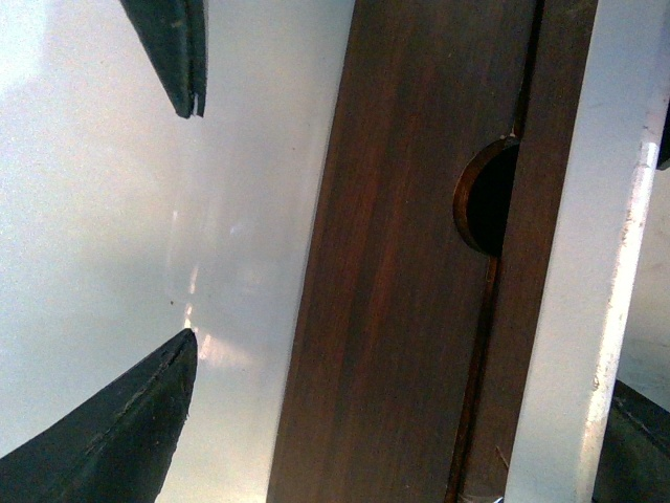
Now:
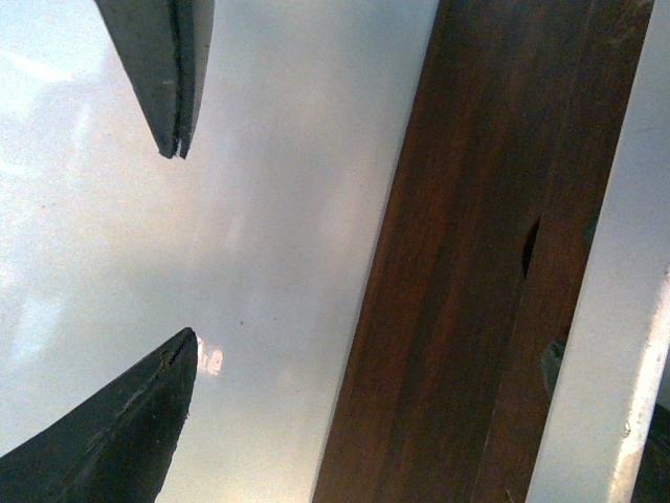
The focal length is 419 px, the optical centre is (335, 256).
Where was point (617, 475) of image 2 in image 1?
on the gripper
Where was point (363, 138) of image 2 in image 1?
[291, 96]
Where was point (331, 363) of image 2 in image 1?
[276, 341]
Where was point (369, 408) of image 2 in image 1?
[313, 385]
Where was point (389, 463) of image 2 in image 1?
[334, 442]
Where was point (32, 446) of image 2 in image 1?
on the gripper
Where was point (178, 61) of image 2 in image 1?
on the gripper
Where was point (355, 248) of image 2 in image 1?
[292, 217]
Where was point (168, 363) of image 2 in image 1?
on the gripper
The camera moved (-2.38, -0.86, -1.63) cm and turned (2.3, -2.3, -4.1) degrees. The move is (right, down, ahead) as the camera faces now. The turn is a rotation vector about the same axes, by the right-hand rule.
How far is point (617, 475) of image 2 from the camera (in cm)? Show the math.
Same point in image 1: it moves with the camera, so can't triangulate
Estimated depth ≈ 6.8 cm
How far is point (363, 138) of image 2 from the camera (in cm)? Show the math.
Same point in image 1: (291, 96)
Lens distortion: small
Corrected for the turn = (291, 96) rotated by (-2.3, 2.3, 4.1) degrees = (319, 113)
Shift in x = 319 − 363 = -44 px
Pixels from centre = 319 − 335 = -16 px
Depth = (focal length × move right − pixels from centre × move ahead) / shift = (419 × (-2.38) − (-16) × (-1.63)) / (-44) = (-997.22 − 26.08) / (-44) = -1023.3 / (-44) = 23.3 cm
